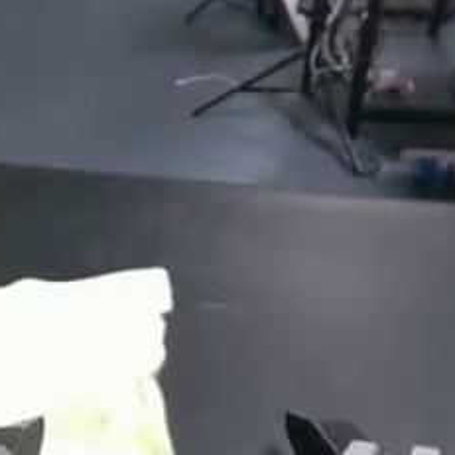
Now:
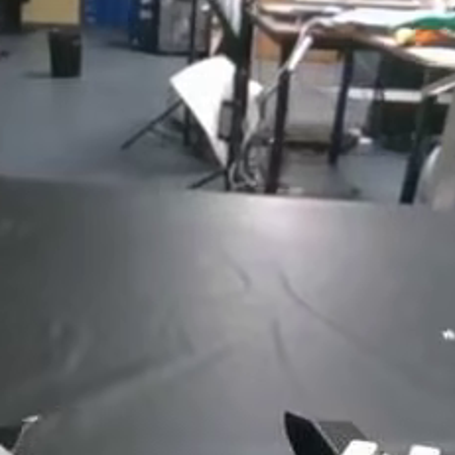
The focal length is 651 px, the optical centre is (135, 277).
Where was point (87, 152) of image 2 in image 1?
[147, 27]
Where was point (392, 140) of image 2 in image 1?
out of view
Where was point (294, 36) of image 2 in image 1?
out of view
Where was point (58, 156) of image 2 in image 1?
[113, 33]
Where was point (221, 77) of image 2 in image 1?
out of view
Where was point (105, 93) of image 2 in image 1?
out of view
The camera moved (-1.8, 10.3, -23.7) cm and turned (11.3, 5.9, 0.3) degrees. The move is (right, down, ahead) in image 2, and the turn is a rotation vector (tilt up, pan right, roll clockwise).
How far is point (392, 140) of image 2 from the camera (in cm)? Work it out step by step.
Match in image 1: out of view, so can't triangulate
Depth by eye: about 365.5 cm
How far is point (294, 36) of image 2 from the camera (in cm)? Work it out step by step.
Match in image 1: out of view, so can't triangulate
Depth by eye: about 202.1 cm
